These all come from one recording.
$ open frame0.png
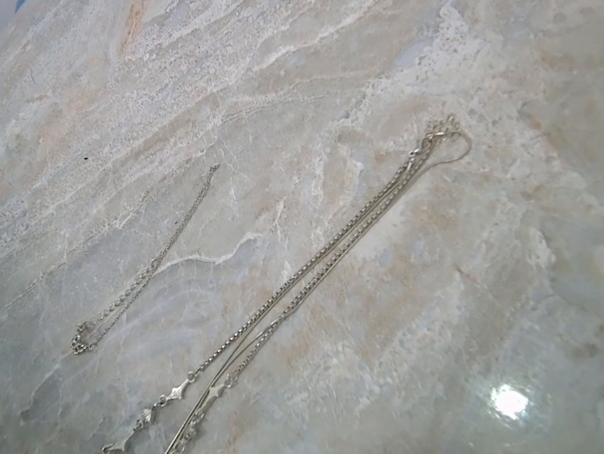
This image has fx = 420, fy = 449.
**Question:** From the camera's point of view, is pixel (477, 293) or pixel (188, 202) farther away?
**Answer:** Pixel (188, 202)

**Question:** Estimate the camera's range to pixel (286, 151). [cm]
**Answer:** 22.8 centimeters

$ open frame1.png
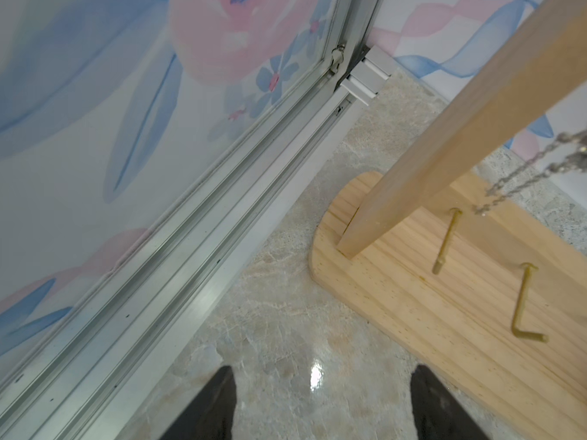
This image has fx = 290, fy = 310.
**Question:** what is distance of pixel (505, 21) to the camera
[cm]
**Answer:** 20.8 centimeters

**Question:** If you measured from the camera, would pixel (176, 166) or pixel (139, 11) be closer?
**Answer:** Pixel (139, 11)

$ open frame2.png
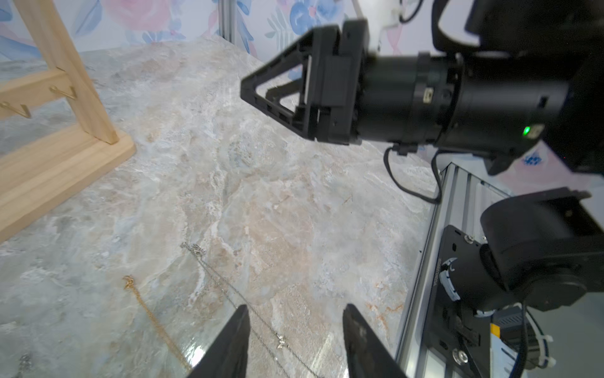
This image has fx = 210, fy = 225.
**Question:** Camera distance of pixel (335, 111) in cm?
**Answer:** 13.5 centimeters

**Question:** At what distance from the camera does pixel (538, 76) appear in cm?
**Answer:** 11.4 centimeters

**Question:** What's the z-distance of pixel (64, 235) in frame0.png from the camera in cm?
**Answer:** 26.8 centimeters

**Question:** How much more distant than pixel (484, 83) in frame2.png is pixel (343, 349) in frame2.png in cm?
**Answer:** 9.5 centimeters

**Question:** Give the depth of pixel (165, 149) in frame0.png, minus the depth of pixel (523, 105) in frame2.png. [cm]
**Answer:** 14.7 centimeters

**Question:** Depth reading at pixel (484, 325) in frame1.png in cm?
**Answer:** 19.2 centimeters

